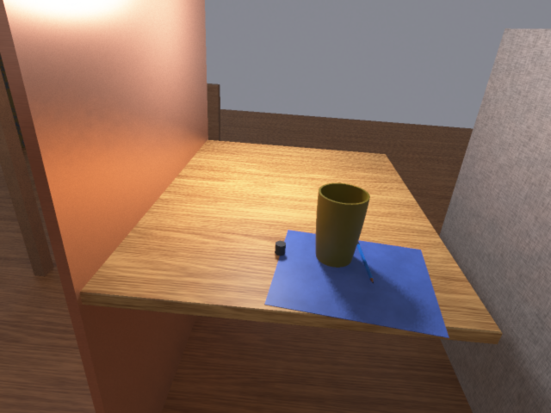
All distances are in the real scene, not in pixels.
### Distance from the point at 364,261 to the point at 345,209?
~0.148 m.

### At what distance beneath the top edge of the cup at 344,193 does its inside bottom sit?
~0.142 m.

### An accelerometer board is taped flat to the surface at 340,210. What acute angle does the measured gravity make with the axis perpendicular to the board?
~89°.

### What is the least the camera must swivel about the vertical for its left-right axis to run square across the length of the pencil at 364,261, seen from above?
~2°.

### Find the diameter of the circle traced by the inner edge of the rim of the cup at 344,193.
~0.090 m.

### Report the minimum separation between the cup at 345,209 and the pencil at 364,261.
~0.019 m.

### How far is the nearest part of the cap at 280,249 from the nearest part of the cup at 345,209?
~0.061 m.

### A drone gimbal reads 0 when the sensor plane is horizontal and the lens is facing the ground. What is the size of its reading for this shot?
~63°.

